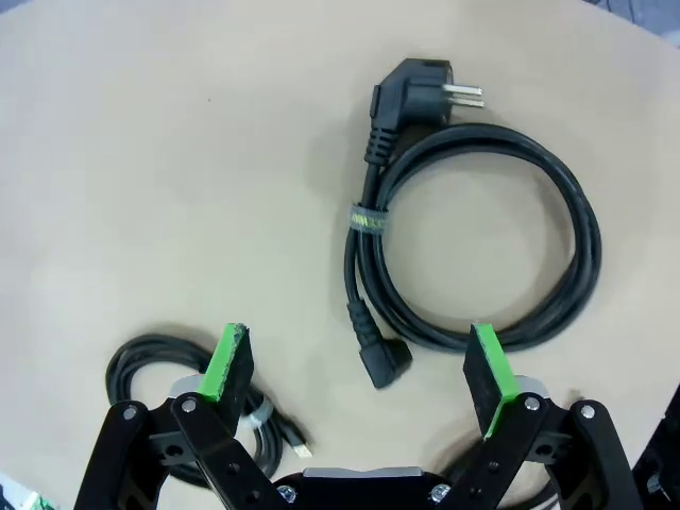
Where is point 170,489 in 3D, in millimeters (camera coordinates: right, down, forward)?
(-169, 222, 306)

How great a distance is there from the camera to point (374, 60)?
0.618ft

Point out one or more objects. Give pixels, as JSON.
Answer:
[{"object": "power cord", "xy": [581, 244]}]

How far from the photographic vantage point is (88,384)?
27.2 centimetres

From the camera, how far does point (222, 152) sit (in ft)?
0.685

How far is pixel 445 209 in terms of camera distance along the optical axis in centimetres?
21.2

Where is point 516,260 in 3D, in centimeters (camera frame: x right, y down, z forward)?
(10.7, -0.2, 21.9)

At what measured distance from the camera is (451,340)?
22.4 cm

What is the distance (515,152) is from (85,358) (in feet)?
1.133

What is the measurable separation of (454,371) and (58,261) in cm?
30.2

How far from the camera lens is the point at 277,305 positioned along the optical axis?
236mm

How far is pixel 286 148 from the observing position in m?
0.207

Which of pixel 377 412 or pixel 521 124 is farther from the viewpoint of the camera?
pixel 377 412

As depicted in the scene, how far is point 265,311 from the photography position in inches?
9.36

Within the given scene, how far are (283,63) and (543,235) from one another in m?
0.183

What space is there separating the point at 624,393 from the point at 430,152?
0.259 m

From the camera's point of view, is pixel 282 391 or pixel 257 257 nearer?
pixel 257 257

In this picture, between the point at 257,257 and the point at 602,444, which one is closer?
the point at 602,444
